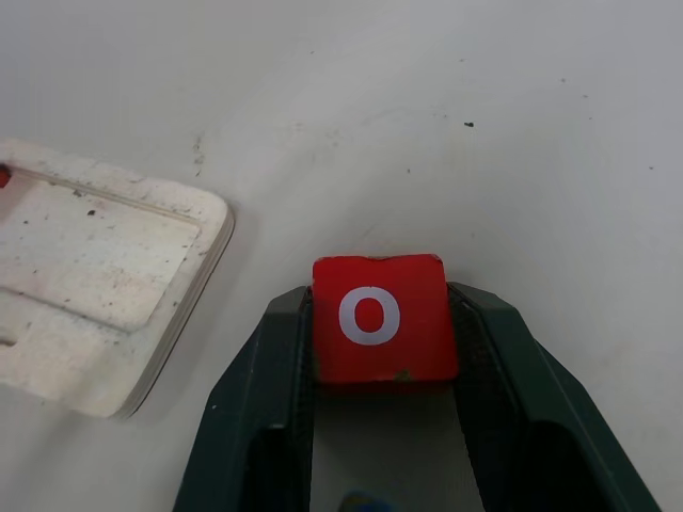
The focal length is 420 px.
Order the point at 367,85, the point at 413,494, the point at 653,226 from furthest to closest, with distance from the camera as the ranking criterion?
the point at 367,85
the point at 653,226
the point at 413,494

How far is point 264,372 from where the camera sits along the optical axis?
6.5 centimetres

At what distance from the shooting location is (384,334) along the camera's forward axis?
8.5 centimetres

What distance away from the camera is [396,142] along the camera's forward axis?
121 millimetres

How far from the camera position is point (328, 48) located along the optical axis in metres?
0.142

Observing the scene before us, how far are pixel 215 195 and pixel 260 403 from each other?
2.59 inches

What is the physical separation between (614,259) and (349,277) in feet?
0.215

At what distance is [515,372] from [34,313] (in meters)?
0.101

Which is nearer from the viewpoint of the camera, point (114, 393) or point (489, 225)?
point (114, 393)

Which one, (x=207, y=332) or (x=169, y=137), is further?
(x=169, y=137)

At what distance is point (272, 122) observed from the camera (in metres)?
0.127

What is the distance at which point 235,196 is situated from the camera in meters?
0.114

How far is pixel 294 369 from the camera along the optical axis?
6.5 centimetres

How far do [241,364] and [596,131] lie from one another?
0.379 ft

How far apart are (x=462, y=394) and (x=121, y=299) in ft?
0.259

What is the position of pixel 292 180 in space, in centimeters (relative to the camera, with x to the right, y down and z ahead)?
(-1.2, -2.0, 11.6)

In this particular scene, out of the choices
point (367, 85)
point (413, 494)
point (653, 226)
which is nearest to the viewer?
point (413, 494)

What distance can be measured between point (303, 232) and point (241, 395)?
53mm

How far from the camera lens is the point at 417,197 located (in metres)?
0.112

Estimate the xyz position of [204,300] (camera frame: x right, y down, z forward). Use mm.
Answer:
(-31, 11, 100)

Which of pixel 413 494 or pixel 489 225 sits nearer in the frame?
pixel 413 494

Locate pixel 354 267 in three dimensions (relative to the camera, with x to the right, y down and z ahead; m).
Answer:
(0.004, 0.003, 0.092)

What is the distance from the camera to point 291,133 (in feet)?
0.407
